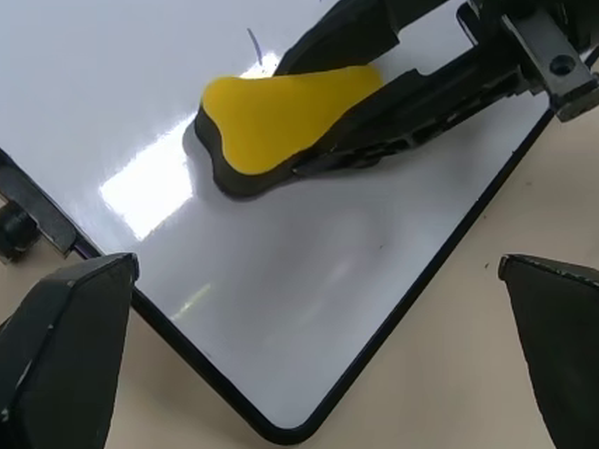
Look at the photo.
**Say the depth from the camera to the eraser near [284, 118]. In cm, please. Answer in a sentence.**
Looking through the camera, the eraser near [284, 118] is about 18.1 cm away.

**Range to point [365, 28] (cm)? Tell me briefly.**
Point [365, 28] has a depth from the camera of 18.7 cm.

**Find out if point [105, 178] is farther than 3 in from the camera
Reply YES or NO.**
YES

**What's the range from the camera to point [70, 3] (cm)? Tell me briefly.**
Point [70, 3] appears at a camera distance of 18.1 cm.

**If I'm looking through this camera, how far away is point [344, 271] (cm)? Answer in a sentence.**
Relative to the camera, point [344, 271] sits at a depth of 19.8 cm.

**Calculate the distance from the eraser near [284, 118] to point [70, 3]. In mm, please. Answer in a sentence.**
The direct distance between the eraser near [284, 118] and point [70, 3] works out to 82 mm.

